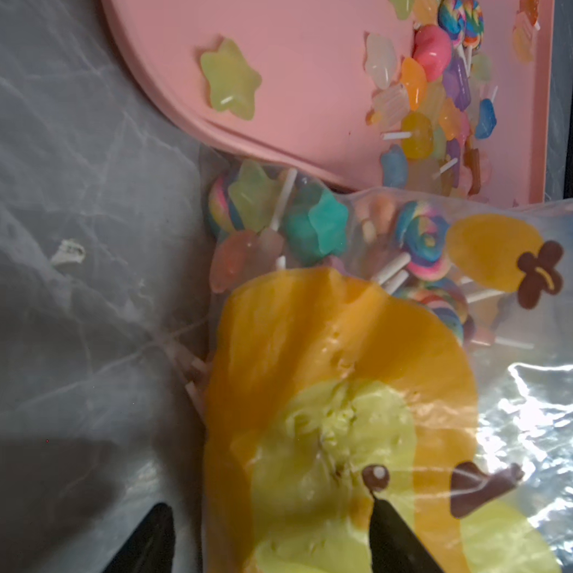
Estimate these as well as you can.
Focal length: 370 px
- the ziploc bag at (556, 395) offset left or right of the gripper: right by 7.9 centimeters
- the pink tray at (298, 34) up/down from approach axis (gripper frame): up by 11.3 centimeters
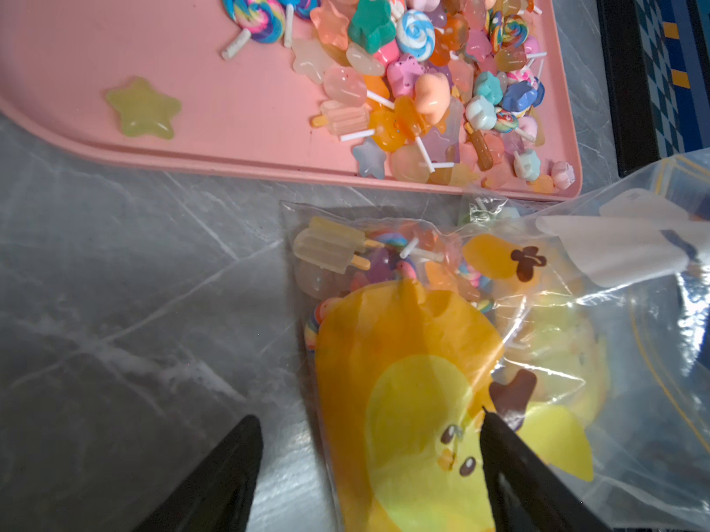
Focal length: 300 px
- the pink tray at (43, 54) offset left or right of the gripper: left by 10.4 centimeters
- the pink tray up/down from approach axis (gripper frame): up by 10.0 centimeters
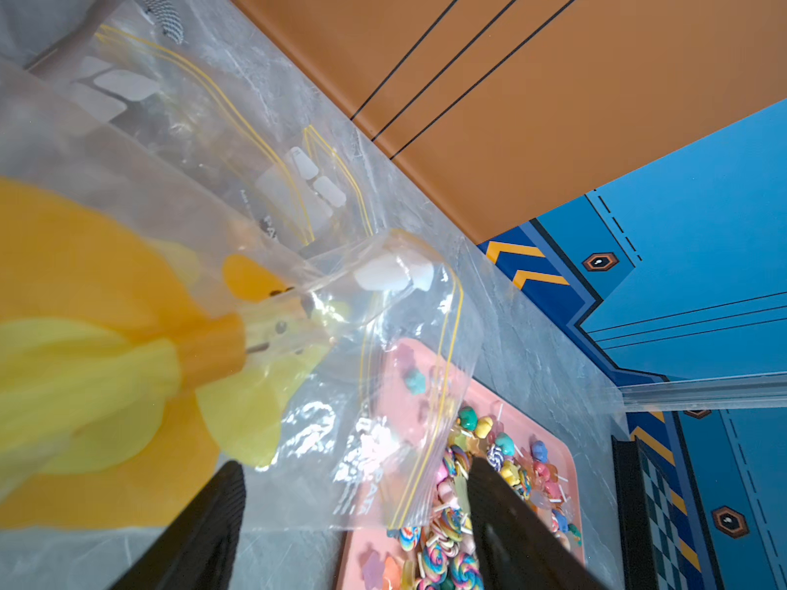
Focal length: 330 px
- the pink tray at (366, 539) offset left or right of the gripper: right by 0.6 centimeters
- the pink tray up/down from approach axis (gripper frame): down by 18.4 centimeters
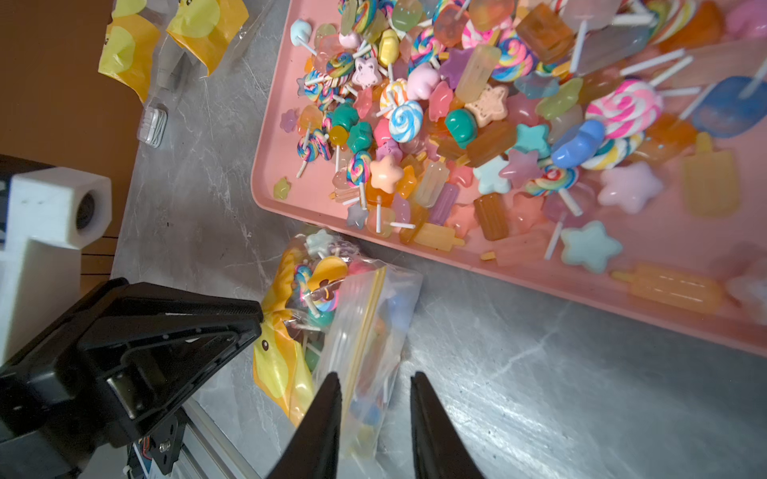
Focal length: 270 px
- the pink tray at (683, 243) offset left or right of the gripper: right by 14.2 centimeters
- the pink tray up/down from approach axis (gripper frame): up by 2.8 centimeters
